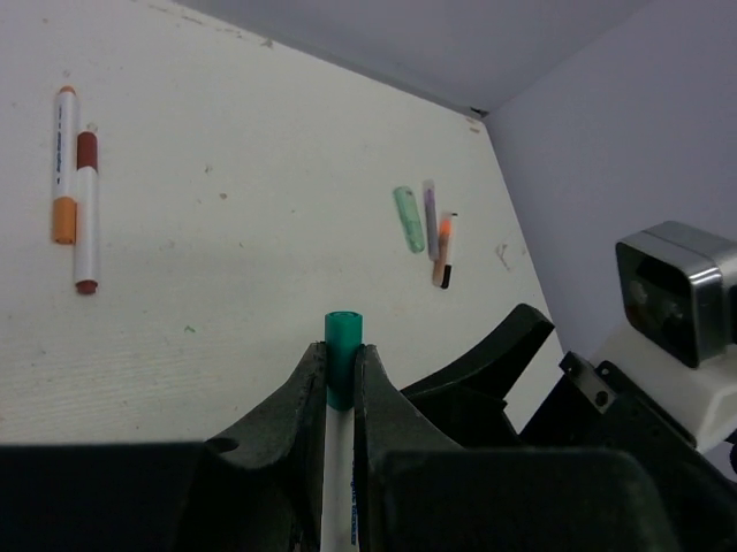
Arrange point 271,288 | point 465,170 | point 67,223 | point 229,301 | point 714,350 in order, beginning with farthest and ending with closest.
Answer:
1. point 465,170
2. point 271,288
3. point 229,301
4. point 67,223
5. point 714,350

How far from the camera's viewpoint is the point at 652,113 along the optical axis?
2.192 ft

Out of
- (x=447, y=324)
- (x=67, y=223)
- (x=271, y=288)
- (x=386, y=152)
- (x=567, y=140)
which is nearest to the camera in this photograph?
(x=67, y=223)

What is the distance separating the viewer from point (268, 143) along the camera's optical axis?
0.45 m

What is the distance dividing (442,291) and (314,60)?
0.32 meters

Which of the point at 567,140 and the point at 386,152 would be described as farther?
the point at 567,140

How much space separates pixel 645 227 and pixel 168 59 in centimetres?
66.9

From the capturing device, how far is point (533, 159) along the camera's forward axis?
80.6cm

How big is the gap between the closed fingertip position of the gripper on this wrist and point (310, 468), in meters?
0.06

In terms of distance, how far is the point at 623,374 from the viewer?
0.17m

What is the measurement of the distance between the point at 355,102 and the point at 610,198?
0.44 m

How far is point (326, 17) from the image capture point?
54.4 centimetres

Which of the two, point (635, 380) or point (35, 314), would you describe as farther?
point (35, 314)

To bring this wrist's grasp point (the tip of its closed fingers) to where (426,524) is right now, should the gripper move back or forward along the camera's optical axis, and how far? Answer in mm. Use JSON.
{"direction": "back", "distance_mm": 115}

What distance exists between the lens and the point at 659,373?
0.16 m

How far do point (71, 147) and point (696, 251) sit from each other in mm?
377

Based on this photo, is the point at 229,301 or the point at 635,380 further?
the point at 229,301

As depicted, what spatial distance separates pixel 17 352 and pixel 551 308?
2.413ft

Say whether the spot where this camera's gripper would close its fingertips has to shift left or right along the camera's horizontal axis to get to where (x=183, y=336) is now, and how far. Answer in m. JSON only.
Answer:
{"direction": "left", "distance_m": 0.134}

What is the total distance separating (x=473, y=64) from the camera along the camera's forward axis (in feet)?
2.33

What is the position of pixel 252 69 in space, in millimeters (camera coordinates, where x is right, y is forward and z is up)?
(-130, 470, 222)

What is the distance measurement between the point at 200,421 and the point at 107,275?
122 millimetres

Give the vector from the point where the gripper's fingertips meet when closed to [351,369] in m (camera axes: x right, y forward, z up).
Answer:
(0.001, -0.008, -0.004)

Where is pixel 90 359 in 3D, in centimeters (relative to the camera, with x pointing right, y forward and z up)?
(-18.4, 28.7, -5.2)

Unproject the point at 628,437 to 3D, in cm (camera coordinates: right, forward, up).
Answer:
(8.7, 15.4, -5.5)

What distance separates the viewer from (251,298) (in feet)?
1.25

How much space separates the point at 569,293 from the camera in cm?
76.1
